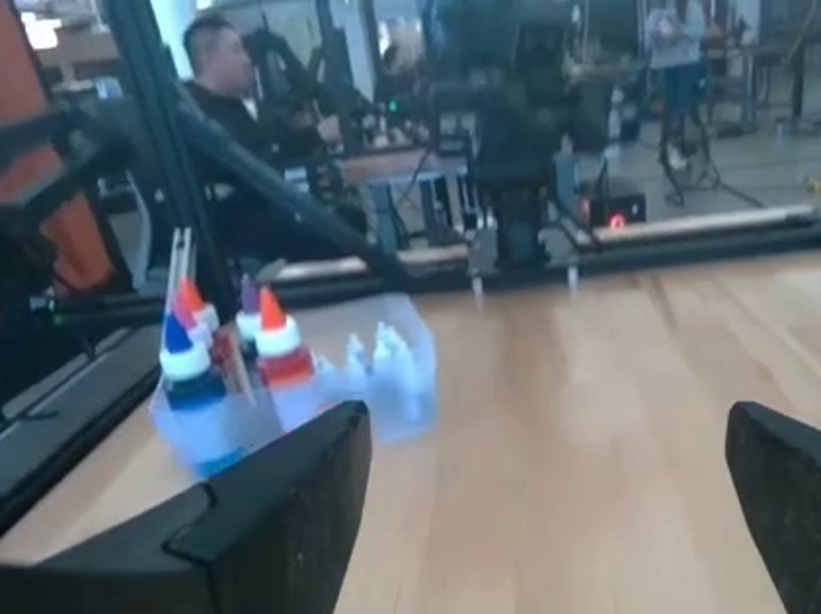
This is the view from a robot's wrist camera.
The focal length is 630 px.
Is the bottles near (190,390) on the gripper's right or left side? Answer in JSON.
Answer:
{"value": "left"}
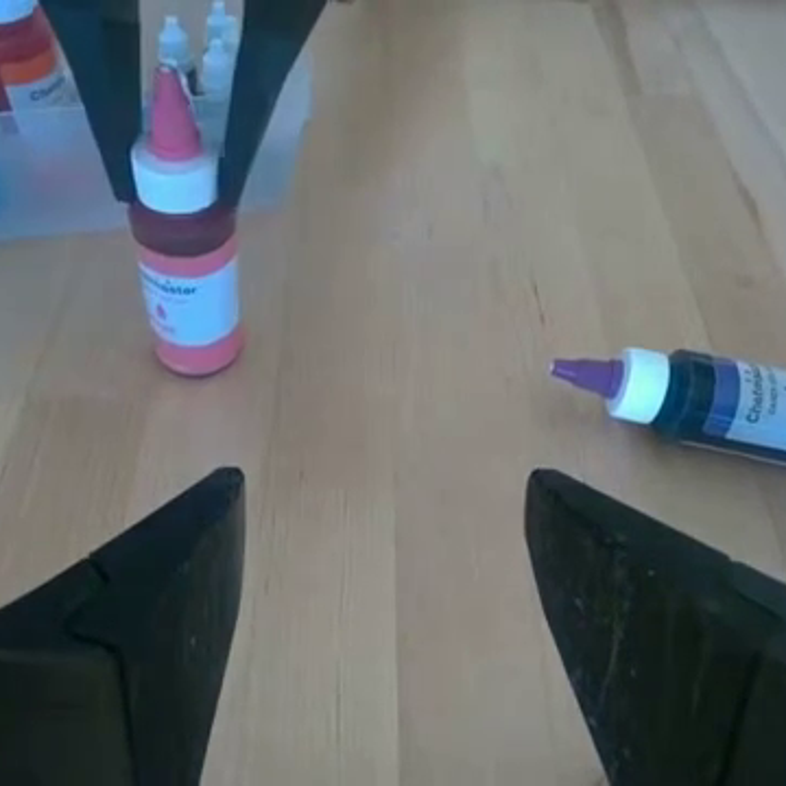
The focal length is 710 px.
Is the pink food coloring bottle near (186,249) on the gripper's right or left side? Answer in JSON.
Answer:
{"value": "left"}
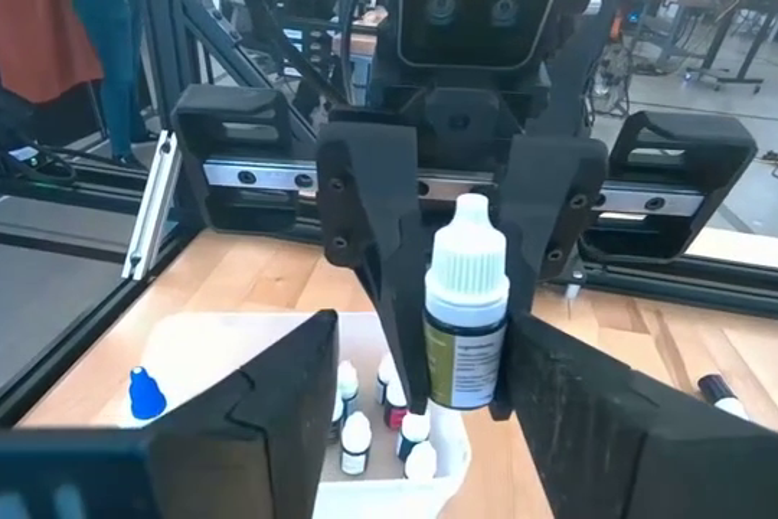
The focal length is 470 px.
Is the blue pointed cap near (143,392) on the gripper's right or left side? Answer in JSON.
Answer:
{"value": "left"}
